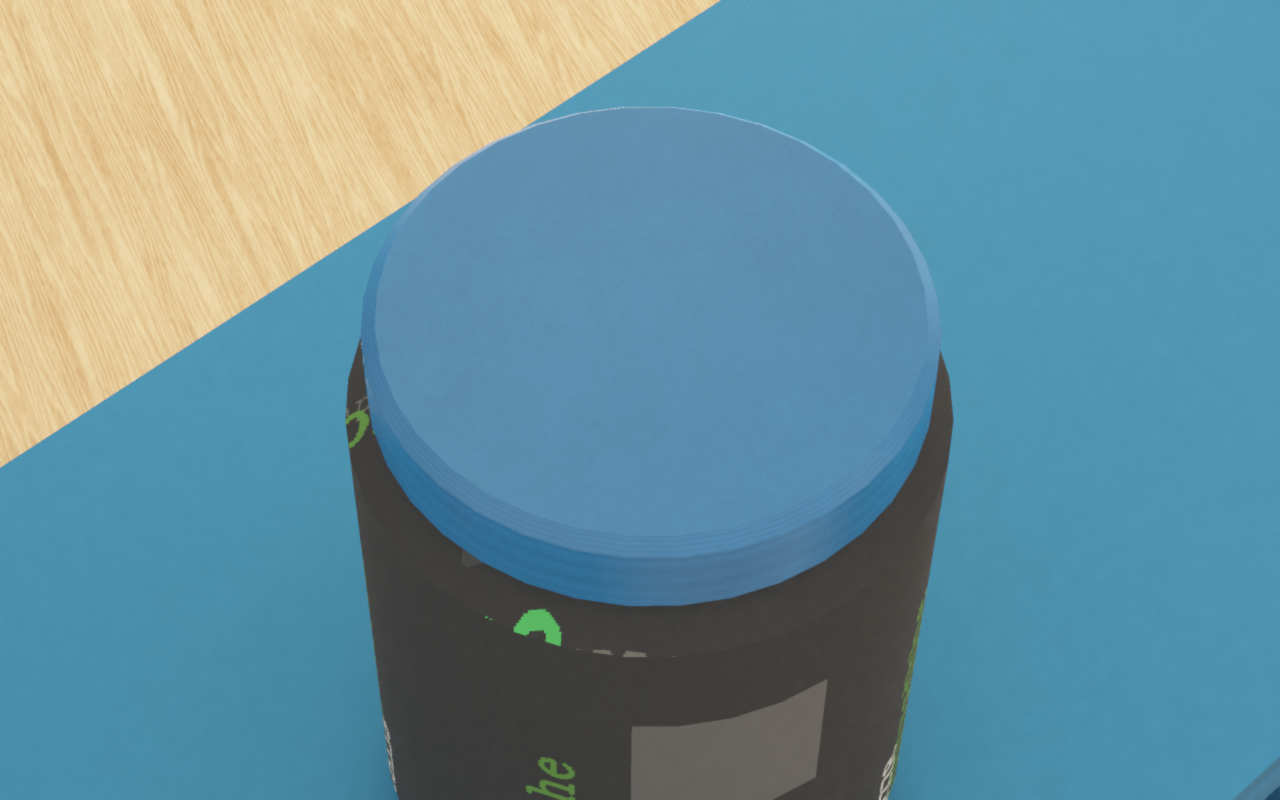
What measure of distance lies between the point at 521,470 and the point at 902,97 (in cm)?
21.8

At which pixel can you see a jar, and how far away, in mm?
[647, 467], 351 mm

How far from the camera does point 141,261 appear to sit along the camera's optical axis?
2.683m

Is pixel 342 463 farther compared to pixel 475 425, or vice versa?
pixel 342 463

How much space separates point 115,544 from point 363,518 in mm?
113

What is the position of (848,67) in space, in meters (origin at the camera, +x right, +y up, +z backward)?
(0.042, 0.067, -0.551)

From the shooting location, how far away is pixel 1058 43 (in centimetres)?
55.6

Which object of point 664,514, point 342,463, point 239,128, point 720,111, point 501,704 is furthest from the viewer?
point 239,128

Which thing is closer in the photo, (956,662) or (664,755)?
(664,755)

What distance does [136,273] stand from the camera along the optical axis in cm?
267.4

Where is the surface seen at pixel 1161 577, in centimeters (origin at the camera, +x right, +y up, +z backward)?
(9.1, -3.1, -47.7)

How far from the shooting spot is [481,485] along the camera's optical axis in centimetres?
34.9

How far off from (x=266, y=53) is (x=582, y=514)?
2.566m

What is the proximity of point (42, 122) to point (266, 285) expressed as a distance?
32.6 centimetres

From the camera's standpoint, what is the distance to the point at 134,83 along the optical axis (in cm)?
282.9

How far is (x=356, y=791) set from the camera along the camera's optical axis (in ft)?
1.477

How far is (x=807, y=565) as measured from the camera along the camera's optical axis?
1.171ft

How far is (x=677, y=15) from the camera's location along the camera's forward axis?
2896 millimetres
